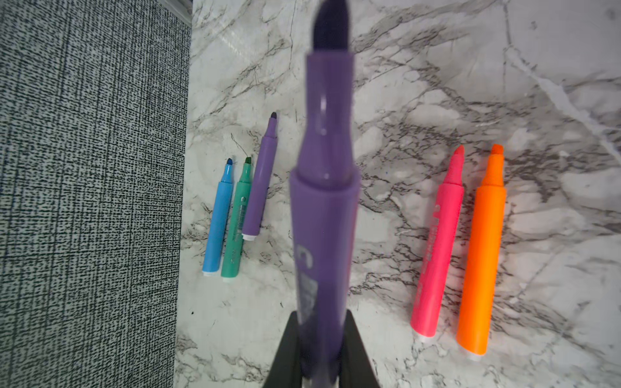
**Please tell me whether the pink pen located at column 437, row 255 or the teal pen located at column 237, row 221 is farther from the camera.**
The teal pen

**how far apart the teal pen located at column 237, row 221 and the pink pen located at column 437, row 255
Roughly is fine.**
Roughly 18 cm

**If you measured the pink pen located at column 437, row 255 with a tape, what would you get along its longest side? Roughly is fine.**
Roughly 12 cm

